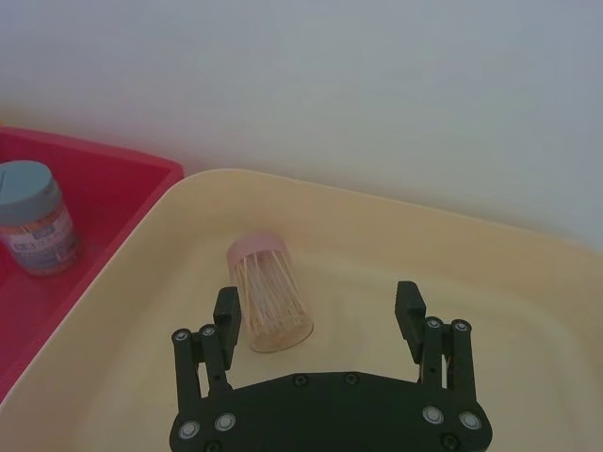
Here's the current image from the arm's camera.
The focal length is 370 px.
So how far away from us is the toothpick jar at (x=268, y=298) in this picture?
approximately 26.0 centimetres
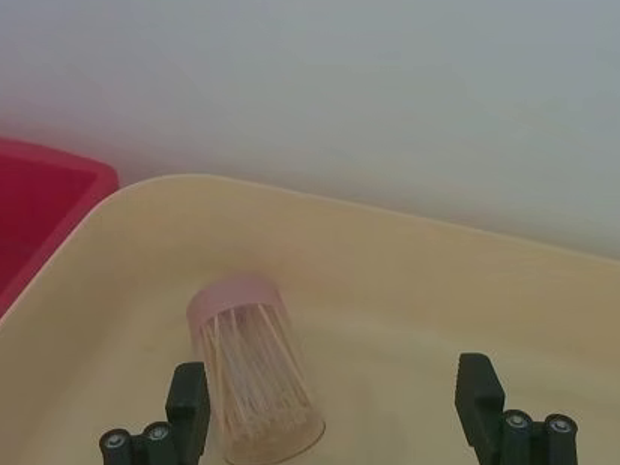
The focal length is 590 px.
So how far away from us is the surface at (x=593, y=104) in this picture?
approximately 27.4 centimetres
